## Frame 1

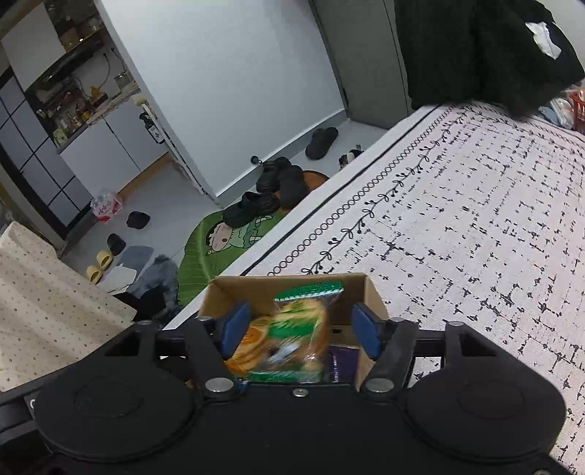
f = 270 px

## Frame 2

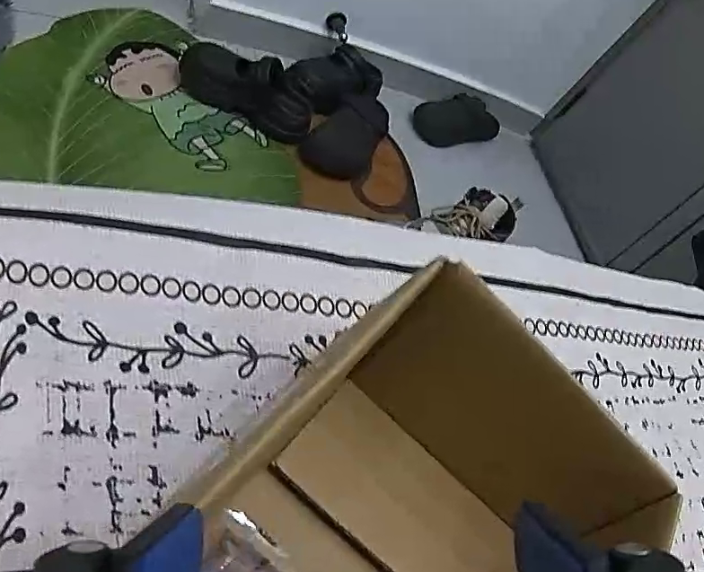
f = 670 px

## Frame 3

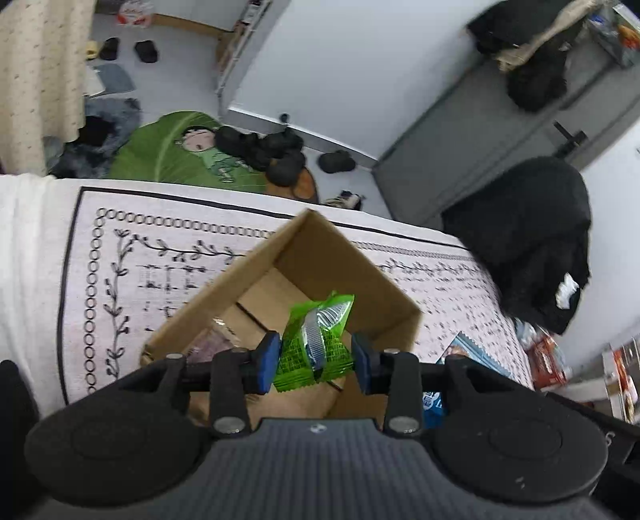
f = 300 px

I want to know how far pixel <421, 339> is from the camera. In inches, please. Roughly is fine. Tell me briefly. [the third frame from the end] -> Depth: 3 inches.
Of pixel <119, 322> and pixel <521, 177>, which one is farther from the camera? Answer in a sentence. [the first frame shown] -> Pixel <119, 322> is the farther one.
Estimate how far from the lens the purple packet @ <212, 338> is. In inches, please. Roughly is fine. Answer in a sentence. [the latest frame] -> I'd say 9 inches.
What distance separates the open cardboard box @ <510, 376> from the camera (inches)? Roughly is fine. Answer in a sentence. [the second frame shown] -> The open cardboard box @ <510, 376> sits about 11 inches away.
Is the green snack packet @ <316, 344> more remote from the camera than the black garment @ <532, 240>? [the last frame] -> no
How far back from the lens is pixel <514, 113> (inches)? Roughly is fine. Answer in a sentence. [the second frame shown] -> It's about 63 inches away.
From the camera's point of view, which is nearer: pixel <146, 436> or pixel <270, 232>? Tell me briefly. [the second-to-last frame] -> Closer: pixel <146, 436>
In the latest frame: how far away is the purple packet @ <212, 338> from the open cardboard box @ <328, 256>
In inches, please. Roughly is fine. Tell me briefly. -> Roughly 5 inches.
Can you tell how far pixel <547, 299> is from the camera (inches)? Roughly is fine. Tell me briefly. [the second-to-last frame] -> 18 inches.
